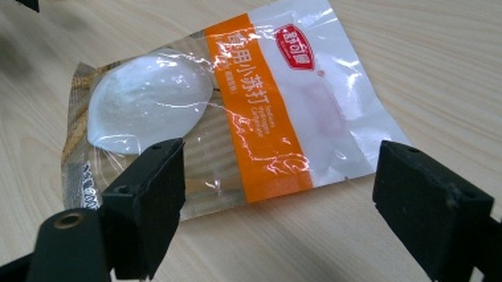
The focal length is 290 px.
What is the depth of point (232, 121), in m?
0.169
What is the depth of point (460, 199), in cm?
6.3
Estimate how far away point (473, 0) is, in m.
0.236
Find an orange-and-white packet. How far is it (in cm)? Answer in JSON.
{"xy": [289, 131], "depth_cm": 16.8}
